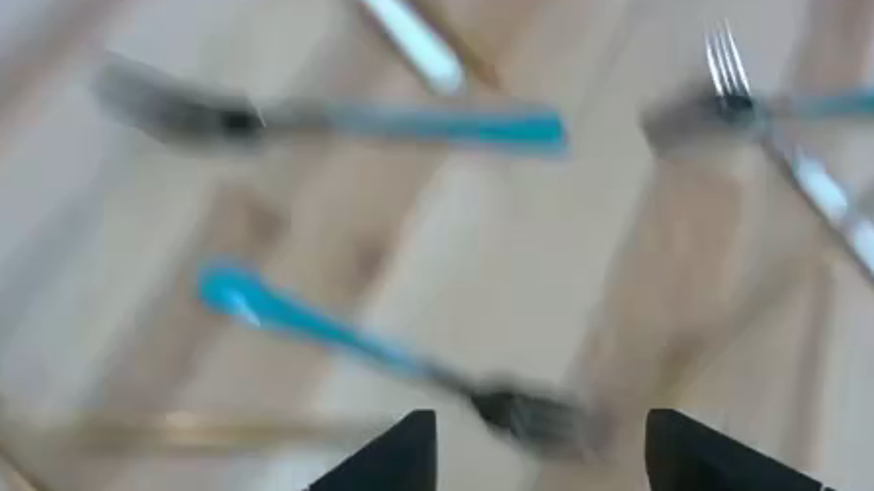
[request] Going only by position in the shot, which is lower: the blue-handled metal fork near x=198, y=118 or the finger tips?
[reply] The finger tips.
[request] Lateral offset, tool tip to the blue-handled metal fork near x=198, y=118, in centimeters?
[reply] 13.9 centimeters left.
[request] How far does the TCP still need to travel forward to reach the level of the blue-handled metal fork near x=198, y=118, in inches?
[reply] 7.9 inches.
